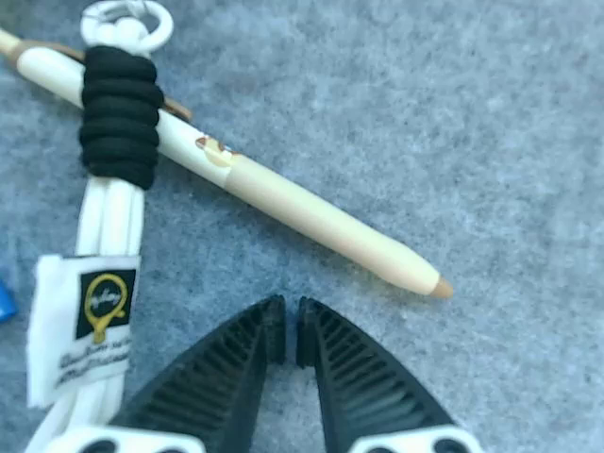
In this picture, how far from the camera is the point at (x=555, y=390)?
4.7 in.
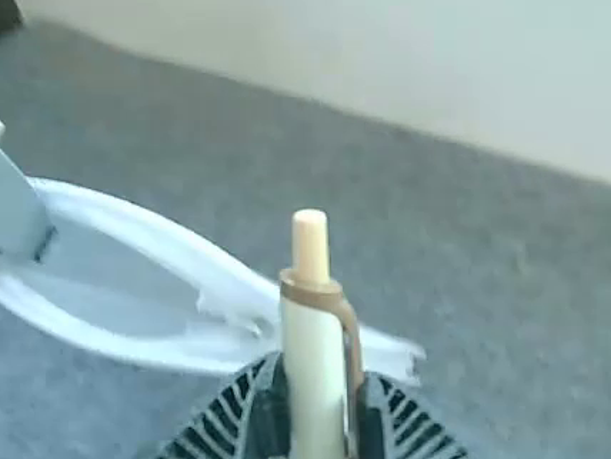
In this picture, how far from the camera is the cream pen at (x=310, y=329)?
4.7 in.
